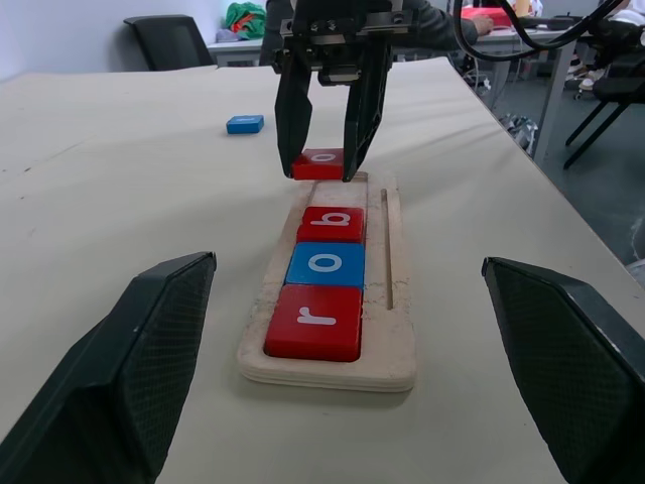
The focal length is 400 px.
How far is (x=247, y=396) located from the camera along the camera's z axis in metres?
0.13

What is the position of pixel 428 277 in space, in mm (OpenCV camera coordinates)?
(49, 15, 181)

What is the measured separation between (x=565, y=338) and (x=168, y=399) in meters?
0.07

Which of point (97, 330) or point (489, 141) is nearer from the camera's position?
point (97, 330)

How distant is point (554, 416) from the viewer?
0.233ft

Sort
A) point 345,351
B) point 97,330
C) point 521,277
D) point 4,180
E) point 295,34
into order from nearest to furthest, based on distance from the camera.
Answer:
point 97,330, point 521,277, point 345,351, point 295,34, point 4,180

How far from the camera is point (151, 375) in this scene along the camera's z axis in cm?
6.4

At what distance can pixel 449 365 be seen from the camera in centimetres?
13.8

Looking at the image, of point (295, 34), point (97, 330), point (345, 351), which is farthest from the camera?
point (295, 34)

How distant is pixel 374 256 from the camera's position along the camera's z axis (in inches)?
6.94

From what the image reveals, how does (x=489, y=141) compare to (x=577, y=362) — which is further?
(x=489, y=141)

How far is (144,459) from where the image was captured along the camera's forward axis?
0.06m

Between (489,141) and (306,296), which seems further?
(489,141)

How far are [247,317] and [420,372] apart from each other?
0.07 m

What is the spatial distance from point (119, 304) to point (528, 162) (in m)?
0.29

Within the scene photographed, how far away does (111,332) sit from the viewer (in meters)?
0.06

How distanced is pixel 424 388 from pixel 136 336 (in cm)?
10.0

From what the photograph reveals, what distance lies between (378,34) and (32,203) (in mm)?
247

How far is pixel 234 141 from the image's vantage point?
0.35 meters

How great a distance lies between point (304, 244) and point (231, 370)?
63 mm

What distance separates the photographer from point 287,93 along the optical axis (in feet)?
0.66

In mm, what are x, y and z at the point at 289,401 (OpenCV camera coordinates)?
(-11, 51, 129)

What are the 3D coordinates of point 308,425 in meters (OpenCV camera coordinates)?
(-0.004, 0.056, 0.123)
